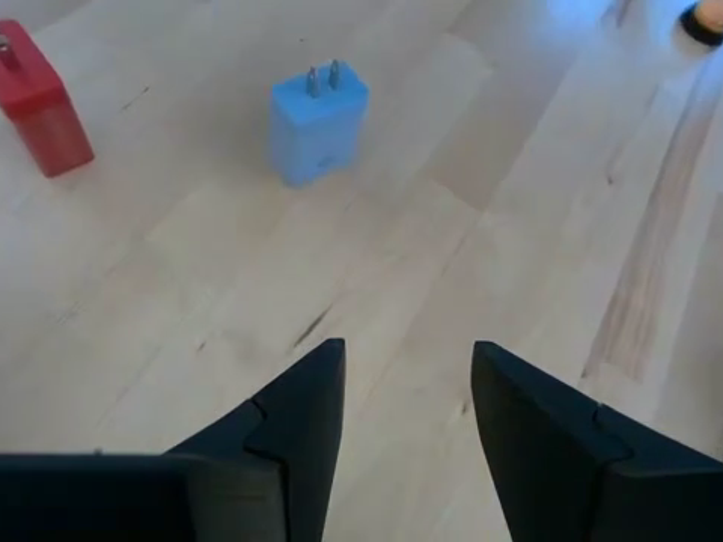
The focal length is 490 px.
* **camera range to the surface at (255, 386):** 23.2 cm.
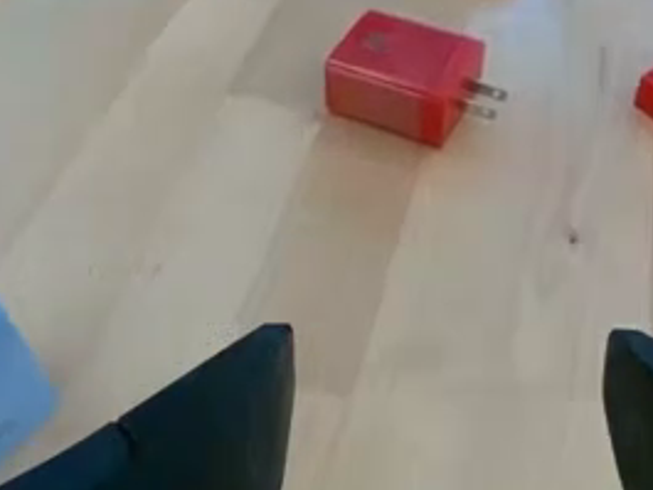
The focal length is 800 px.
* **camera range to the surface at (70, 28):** 39.6 cm.
